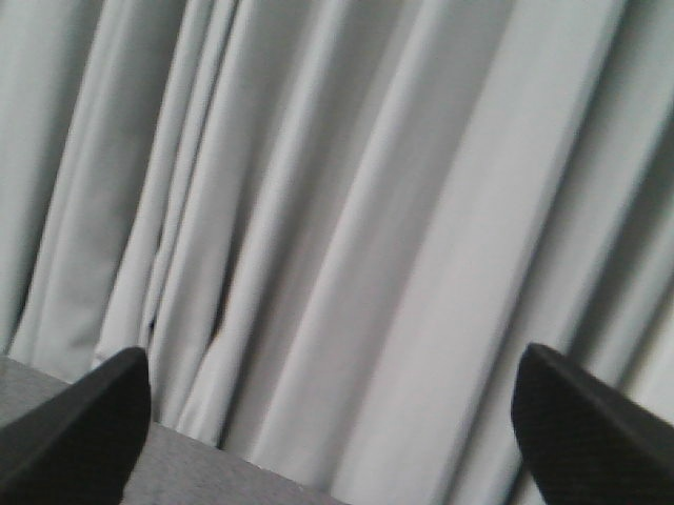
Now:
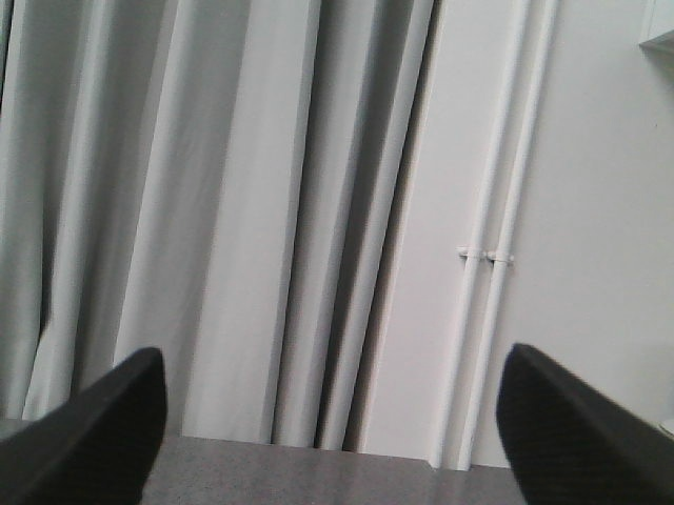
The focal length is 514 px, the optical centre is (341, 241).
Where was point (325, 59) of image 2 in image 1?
[619, 60]
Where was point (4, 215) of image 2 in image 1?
[195, 211]
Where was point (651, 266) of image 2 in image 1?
out of view
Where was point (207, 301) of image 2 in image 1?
[391, 350]
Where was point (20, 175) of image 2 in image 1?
[218, 169]
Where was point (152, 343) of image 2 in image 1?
[320, 385]
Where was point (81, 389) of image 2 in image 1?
[239, 413]
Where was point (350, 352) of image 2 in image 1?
hidden
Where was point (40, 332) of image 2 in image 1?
[209, 341]
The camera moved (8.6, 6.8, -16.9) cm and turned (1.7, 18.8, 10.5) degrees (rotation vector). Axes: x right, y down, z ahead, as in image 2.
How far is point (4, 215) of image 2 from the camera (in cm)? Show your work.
In image 1: (195, 211)
Lens distortion: small
Without the rotation = (195, 211) rotated by (-1.7, -18.8, -10.5) degrees = (-15, 272)
Disparity in y = 272 - 215 = 57 px
Pixels from centre = 272 - 241 = 31 px
Depth = (focal length × move down - pixels from centre × move ahead) / disparity = (514 × 6.8 - 31 × (-16.9)) / 57 = (3495.2 - (-523.9)) / 57 = 4019.1 / 57 = 70.5 cm
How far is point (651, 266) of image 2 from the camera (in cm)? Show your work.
In image 1: out of view, so can't triangulate
Depth ≈ 90.0 cm
